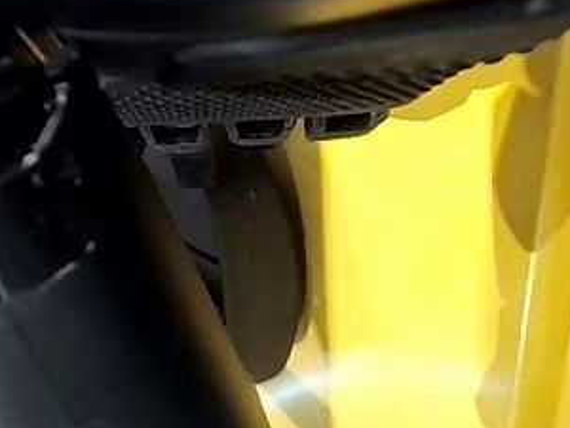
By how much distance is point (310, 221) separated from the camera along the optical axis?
9.43 inches

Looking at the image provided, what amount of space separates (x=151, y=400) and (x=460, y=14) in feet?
0.155

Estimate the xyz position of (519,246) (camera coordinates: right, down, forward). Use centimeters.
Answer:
(5.6, 0.8, 15.2)

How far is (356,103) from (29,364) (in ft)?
0.175

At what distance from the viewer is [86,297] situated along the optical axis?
5.1 cm

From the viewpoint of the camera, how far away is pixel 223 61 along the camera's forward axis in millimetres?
59

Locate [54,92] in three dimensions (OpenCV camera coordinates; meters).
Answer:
(-0.022, -0.012, 0.055)

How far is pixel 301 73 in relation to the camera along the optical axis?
0.065m

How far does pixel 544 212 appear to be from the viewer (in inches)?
5.66

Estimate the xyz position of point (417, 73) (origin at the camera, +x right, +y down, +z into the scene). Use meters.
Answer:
(0.014, -0.016, 0.070)

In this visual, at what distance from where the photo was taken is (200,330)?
0.061 m

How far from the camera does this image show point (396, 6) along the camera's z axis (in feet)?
0.181

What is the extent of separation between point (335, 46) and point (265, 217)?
0.588 feet

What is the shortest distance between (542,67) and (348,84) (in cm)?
7.8

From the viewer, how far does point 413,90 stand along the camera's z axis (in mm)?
77

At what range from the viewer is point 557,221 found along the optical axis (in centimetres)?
14.3
